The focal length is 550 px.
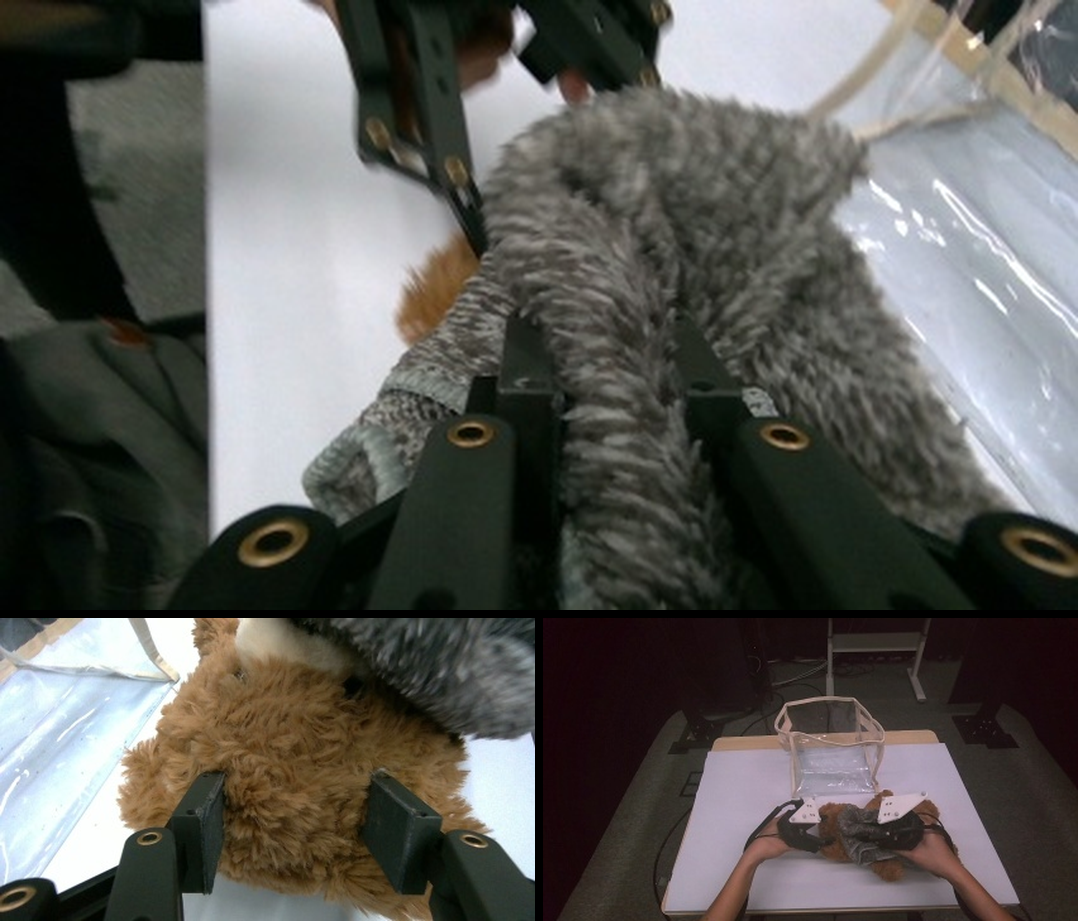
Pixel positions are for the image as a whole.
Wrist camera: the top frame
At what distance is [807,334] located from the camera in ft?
0.325

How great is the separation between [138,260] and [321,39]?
0.944m

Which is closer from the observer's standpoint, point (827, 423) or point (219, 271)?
point (827, 423)

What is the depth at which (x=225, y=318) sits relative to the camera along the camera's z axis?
245 millimetres

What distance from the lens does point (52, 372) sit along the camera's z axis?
1.005ft

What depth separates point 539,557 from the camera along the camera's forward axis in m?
0.072

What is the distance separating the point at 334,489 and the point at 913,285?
301 mm

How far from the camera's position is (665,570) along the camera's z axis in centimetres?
6.4

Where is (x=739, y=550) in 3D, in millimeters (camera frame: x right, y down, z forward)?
(24, 30, 67)

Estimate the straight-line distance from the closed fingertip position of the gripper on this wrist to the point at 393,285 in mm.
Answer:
169

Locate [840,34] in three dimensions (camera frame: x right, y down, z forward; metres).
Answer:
(0.229, -0.206, 0.416)

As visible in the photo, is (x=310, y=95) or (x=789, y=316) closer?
(x=789, y=316)

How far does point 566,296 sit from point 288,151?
0.897ft

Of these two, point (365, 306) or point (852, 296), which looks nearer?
point (852, 296)

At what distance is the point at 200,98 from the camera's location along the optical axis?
132.6 centimetres

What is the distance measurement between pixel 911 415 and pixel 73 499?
1.118 ft

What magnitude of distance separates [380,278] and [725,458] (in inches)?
8.53

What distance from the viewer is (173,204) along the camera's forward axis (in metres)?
1.142

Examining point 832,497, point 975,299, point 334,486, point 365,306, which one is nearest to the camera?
point 832,497

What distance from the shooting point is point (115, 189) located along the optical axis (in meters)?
1.153

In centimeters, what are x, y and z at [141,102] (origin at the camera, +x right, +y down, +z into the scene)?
(-94.5, -48.1, 130.3)

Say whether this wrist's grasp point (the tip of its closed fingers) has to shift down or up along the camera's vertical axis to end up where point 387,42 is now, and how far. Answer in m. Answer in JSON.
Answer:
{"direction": "up", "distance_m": 0.081}

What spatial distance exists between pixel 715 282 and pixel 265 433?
19.2 cm

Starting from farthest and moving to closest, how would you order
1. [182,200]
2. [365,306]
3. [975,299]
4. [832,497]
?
[182,200] > [975,299] > [365,306] > [832,497]

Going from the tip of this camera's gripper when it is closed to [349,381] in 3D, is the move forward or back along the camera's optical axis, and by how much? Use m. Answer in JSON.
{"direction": "forward", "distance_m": 0.120}

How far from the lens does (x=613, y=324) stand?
0.083 metres

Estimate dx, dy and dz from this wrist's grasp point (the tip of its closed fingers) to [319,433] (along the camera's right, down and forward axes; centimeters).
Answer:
(-9.6, 4.5, 10.8)
